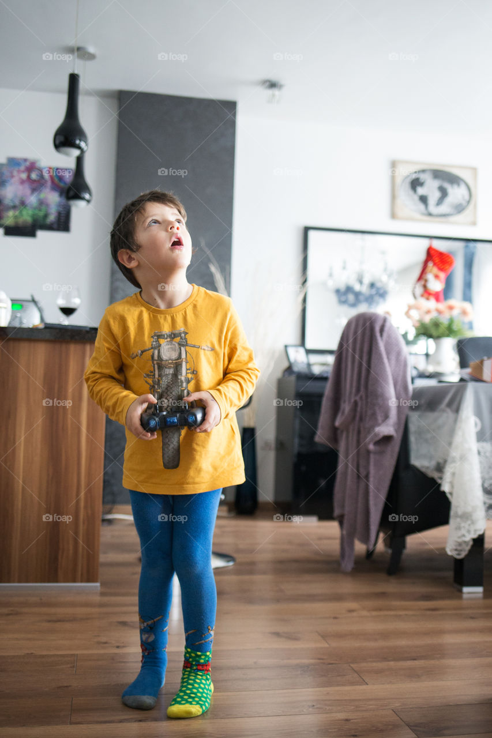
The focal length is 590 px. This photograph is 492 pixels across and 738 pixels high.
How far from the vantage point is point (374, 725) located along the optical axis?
1.11 meters

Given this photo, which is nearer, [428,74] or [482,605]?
[482,605]

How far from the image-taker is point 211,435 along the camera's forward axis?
1169 millimetres

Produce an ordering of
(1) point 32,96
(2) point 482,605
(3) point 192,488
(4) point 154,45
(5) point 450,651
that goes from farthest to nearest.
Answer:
(1) point 32,96
(4) point 154,45
(2) point 482,605
(5) point 450,651
(3) point 192,488

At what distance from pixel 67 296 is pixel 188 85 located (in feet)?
5.80

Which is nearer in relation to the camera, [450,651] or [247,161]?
[450,651]

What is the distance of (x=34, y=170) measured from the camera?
11.8ft

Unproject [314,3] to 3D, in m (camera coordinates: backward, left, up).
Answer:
(-2.72, -0.32, 1.70)

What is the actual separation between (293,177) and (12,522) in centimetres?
290

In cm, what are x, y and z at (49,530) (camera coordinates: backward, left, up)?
(-185, 62, -51)

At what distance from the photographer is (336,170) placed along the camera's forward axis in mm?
3928

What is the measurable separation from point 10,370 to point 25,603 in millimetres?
706

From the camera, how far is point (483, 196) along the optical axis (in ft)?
13.4

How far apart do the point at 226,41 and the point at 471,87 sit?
4.79 ft

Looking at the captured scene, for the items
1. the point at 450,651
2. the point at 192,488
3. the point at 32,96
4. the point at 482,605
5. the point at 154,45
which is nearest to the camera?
the point at 192,488

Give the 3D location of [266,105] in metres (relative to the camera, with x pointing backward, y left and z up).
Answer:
(-3.67, -0.13, 1.65)

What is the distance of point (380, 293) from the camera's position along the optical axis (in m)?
3.88

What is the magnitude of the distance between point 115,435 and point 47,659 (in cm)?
208

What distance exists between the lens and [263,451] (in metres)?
3.76

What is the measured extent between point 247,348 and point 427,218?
317cm

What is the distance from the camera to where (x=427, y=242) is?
3969 millimetres

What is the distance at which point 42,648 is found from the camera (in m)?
1.43
